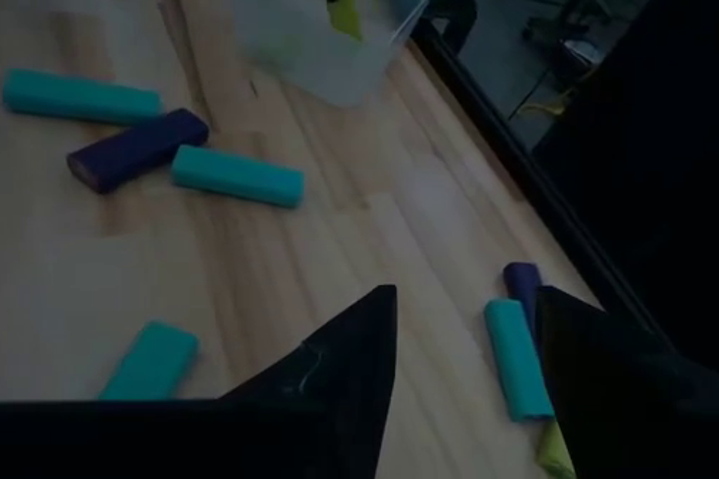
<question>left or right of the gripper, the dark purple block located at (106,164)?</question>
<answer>left</answer>
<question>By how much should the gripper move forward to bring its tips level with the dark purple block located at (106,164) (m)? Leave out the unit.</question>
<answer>0.15</answer>
